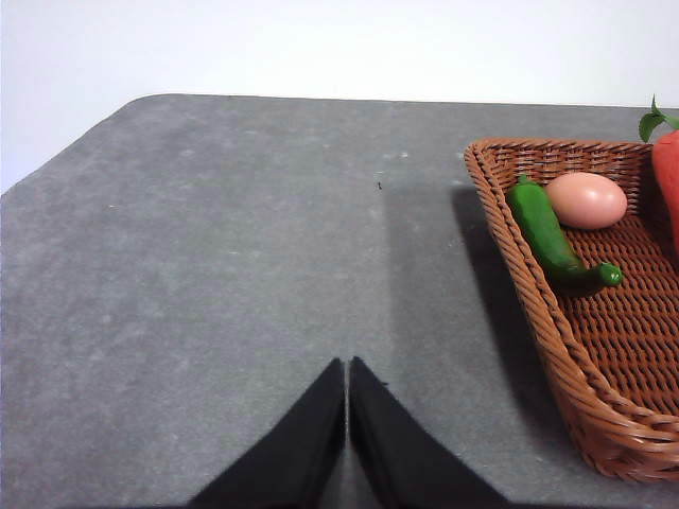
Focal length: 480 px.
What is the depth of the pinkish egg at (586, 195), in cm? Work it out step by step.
Physical span ~ 4.9 cm
Opposite edges: (575, 171), (601, 227)
Span in the image = sqrt((601 - 575)**2 + (227 - 171)**2) = 62 px
Distance from the camera = focal length * physical span / span in the image = 480 * 4.9 / 62 = 37.9 cm
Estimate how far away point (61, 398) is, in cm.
26.1
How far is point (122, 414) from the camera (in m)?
0.25
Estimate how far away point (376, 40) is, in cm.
70.4
